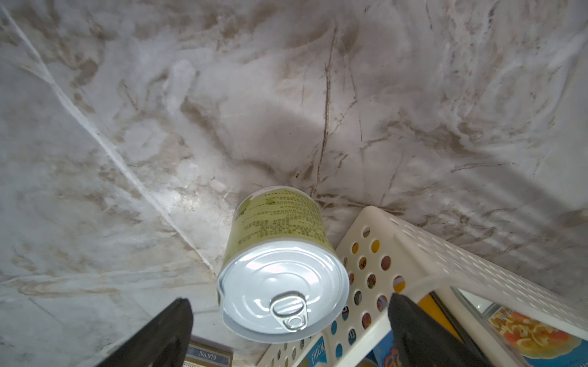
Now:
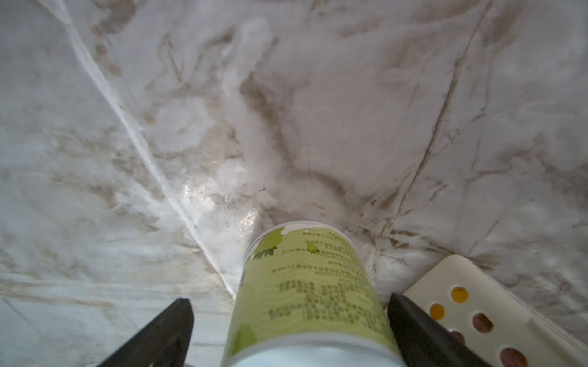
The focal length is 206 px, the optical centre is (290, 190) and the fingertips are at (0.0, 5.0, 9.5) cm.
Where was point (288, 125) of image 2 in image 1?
[220, 129]
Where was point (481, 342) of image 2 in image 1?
[374, 257]
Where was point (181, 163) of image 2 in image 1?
[149, 168]
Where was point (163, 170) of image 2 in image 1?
[137, 175]
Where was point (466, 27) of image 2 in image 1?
[325, 46]
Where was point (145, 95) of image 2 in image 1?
[114, 123]
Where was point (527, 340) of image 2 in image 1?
[393, 248]
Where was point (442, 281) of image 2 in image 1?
[359, 226]
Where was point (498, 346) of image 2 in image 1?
[380, 256]
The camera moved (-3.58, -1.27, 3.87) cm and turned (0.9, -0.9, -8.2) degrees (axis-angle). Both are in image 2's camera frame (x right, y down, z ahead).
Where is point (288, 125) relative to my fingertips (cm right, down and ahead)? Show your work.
Match in image 1: (220, 129)
Lens distortion: small
Corrected for the turn = (220, 129) rotated by (-0.9, 0.9, 8.2) degrees = (233, 124)
Shift in x = 233 − 288 = -55 px
Pixels from centre = 233 − 290 = -57 px
Depth = (focal length × move right − pixels from centre × move ahead) / shift = (206 × (-3.58) − (-57) × 3.87) / (-55) = (-737.48 − (-220.59)) / (-55) = -516.89 / (-55) = 9.4 cm
Right of the camera ≈ -0.1 cm
Down from the camera ≈ -2.8 cm
From the fingertips = (right, down, depth) − fingertips = (-0.1, -2.8, 9.4) − (0.0, 5.0, 9.5) = (-0.1, -7.8, -0.1) cm
Between the fingers? no
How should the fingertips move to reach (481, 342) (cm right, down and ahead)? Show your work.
Match in image 1: (374, 257)
Lens distortion: small
Corrected for the turn = (374, 257) rotated by (-0.9, 0.9, 8.2) degrees = (367, 273)
Shift in x = 367 − 481 = -114 px
Pixels from centre = 367 − 290 = 77 px
Depth = (focal length × move right − pixels from centre × move ahead) / shift = (206 × (-3.58) − 77 × 3.87) / (-114) = (-737.48 − 297.99) / (-114) = -1035.47 / (-114) = 9.1 cm
Right of the camera ≈ 8.5 cm
Down from the camera ≈ 6.3 cm
From the fingertips = (right, down, depth) − fingertips = (8.5, 6.3, 9.1) − (0.0, 5.0, 9.5) = (8.5, 1.3, -0.4) cm
Between the fingers? no
